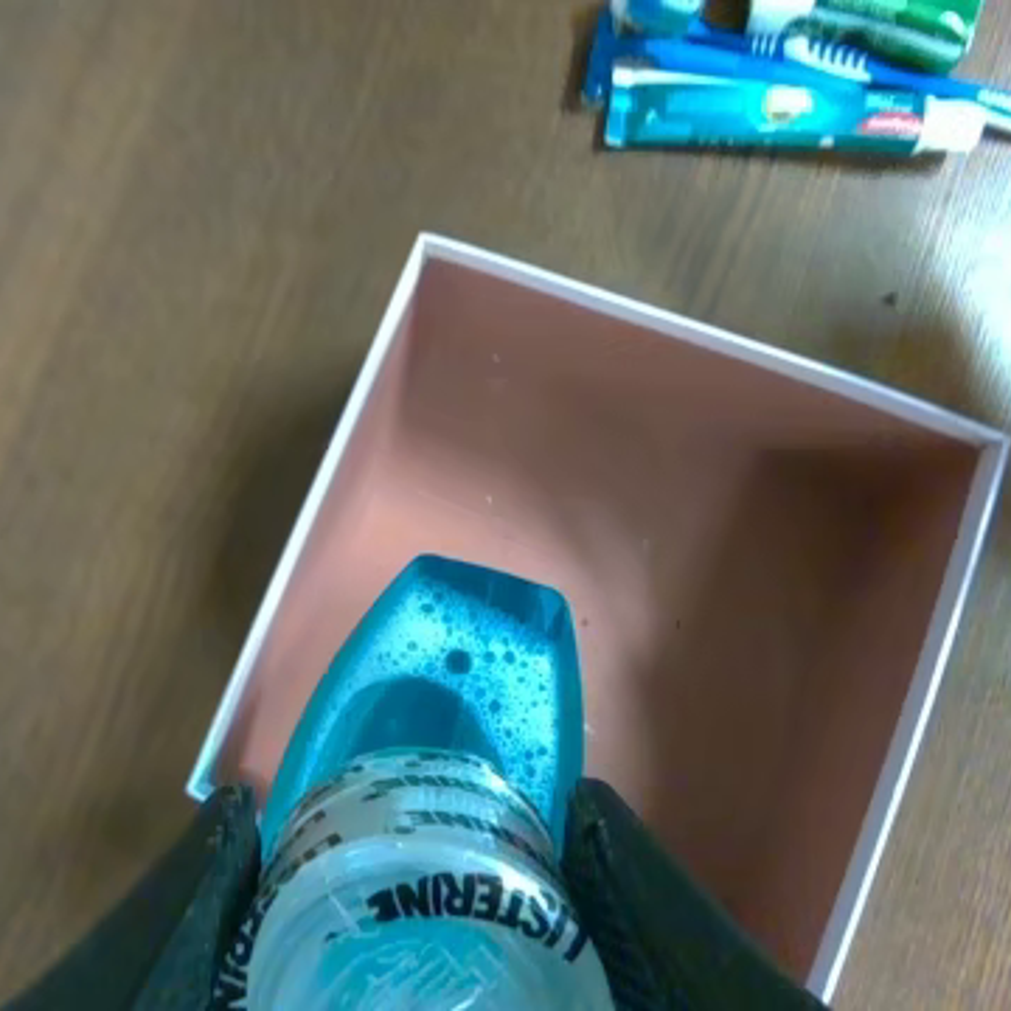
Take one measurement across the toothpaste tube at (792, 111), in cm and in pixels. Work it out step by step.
True span ~ 14.8 cm
Endpoints: (608, 106), (984, 117)
Span in the image = sqrt((984 - 608)**2 + (117 - 106)**2) = 376 px
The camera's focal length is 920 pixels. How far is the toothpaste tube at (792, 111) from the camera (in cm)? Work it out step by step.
Depth = focal length * true span / span in the image = 920 * 14.8 / 376 = 36.2 cm
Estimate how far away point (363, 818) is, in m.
0.079
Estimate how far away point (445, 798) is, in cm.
8.2
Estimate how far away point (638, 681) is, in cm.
35.4
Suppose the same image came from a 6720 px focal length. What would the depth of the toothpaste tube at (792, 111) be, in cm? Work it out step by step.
Depth = focal length * true span / span in the image = 6720 * 14.8 / 376 = 264.5 cm
